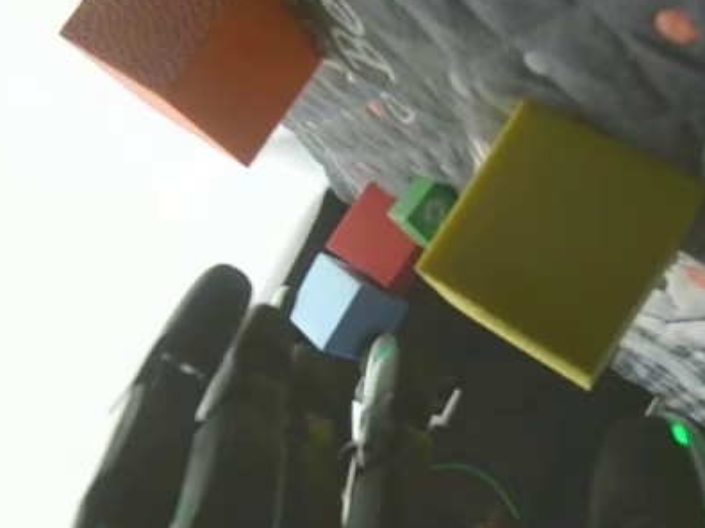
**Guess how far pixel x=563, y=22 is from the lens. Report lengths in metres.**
It's roughly 0.120 m from the lens.

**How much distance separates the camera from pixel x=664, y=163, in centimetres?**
14.0 cm.

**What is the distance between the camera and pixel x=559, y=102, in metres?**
It's roughly 0.147 m from the lens.

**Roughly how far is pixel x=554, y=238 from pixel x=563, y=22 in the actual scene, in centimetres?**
4.7 cm

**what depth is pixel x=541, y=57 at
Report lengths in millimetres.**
Estimated at 136 mm.

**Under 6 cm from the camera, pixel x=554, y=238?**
No.

